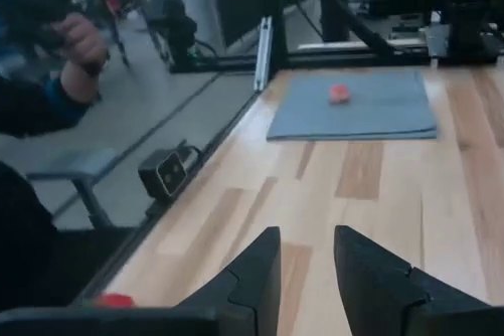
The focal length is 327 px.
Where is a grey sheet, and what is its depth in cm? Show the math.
Pixel: (357, 105)
Opposite edges: (279, 106), (430, 103)
Span in the image = sqrt((430 - 279)**2 + (106 - 103)**2) = 151 px
Actual span ~ 23.5 cm
Depth = focal length * actual span / span in the image = 327 * 23.5 / 151 = 50.9 cm
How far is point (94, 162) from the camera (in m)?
0.60
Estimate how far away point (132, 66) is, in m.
3.85
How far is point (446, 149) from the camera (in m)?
0.40
